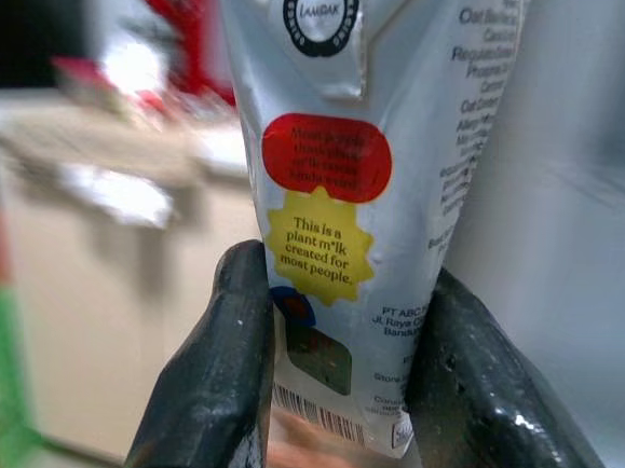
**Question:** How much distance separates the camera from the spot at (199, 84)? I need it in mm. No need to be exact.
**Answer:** It's roughly 924 mm from the lens.

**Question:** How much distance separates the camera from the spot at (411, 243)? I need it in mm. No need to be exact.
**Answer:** It's roughly 61 mm from the lens.

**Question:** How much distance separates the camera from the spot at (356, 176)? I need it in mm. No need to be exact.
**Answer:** It's roughly 60 mm from the lens.

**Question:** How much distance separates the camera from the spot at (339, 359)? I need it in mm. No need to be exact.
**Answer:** It's roughly 77 mm from the lens.

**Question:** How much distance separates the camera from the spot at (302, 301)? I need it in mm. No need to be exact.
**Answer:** It's roughly 73 mm from the lens.

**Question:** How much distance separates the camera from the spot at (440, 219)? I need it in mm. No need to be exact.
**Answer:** It's roughly 61 mm from the lens.

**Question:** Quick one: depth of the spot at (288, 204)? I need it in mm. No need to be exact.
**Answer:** The camera is 66 mm from the spot at (288, 204).

